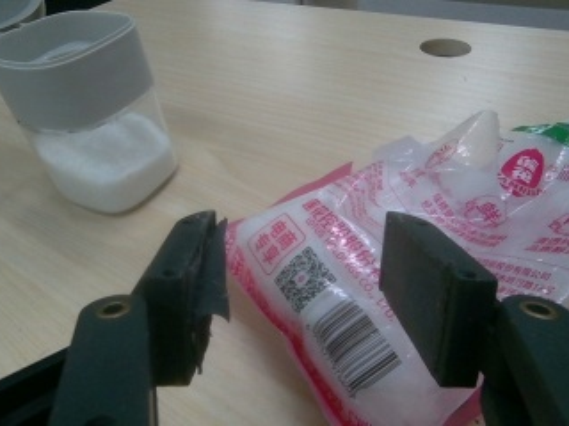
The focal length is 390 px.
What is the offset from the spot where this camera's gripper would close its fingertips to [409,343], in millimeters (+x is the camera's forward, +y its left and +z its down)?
(15, -38, 34)

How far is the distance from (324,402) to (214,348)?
67 millimetres

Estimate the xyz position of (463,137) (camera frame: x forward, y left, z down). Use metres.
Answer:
(0.210, -0.094, -0.040)

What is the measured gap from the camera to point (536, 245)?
0.509ft

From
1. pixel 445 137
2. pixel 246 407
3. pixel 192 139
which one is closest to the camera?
pixel 246 407

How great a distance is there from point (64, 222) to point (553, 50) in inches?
18.06

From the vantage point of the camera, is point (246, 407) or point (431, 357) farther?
point (246, 407)

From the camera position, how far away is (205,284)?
8.3 centimetres

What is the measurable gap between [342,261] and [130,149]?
0.511 feet

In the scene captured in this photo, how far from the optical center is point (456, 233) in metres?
0.171

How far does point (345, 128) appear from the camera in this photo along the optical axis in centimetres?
31.2

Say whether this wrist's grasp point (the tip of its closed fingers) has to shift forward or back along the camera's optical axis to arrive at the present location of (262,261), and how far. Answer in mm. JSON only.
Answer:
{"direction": "forward", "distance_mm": 60}

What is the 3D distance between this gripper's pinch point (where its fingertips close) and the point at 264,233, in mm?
69

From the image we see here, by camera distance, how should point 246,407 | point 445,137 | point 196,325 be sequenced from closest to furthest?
point 196,325 → point 246,407 → point 445,137

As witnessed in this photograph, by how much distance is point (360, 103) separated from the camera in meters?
0.337

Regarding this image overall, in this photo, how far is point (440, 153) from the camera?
0.211 meters

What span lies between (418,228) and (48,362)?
0.264 feet

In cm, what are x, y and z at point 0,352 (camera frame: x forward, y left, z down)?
(18.6, 14.4, 7.1)

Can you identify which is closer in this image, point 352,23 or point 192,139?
point 192,139

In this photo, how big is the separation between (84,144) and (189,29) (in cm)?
34.7

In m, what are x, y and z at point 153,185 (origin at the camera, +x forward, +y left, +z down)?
(0.260, 0.090, -0.019)

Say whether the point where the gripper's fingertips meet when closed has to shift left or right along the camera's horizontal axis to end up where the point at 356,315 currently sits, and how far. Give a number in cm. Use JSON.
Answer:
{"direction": "right", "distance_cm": 2.2}

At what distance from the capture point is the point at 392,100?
338 mm

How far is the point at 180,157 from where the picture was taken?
297mm

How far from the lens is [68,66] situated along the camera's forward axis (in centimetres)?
18.3

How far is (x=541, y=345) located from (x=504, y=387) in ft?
0.042
